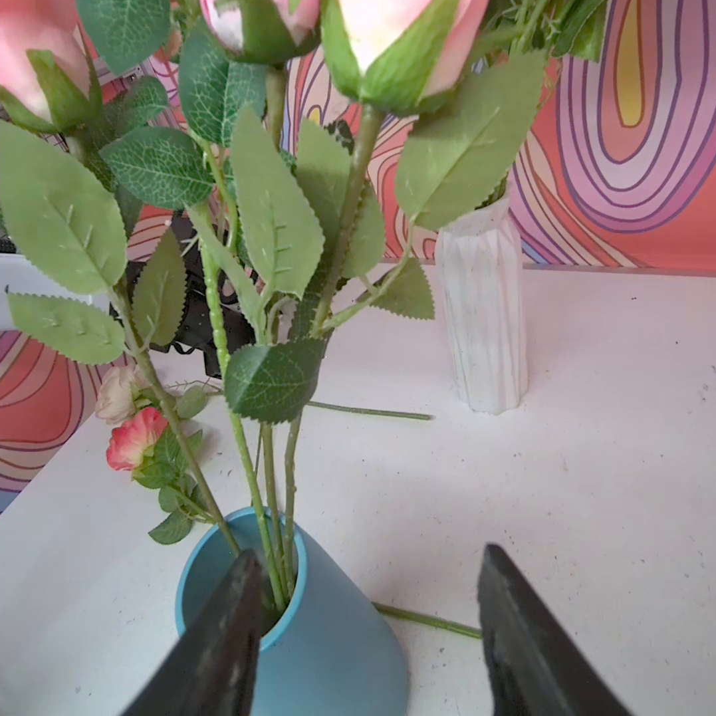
> Does the white vase at (478, 243) lie left or right of the jaws? Answer in JSON.
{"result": "right"}
> Does the long green stem at (119, 293) lie left or right of the jaws? Answer in JSON.
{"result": "left"}
> Does the pink rose at (0, 8) lie left or right of the jaws? Answer in JSON.
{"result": "left"}
> Does the blue vase at (332, 661) lie left or right of the jaws? Answer in JSON.
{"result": "left"}
> In the gripper's own coordinates, how far up or down is the pink rose at (0, 8) from its approach axis in cm? Answer in JSON. Use signs: + is down.
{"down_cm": -10.9}
> Distance from the jaw tips to the white vase at (478, 243) along the approach axis in cm? Answer in JSON.
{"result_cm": 31.5}
> Project the fingertip-to-blue vase at (332, 661) vector onto the approach axis: how long is it in cm? Answer in JSON.
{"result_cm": 7.6}
> From the gripper's perspective, how far above or below its aim is the blue vase at (332, 661) in cm? Answer in JSON. Positive means down.
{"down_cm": 17.7}
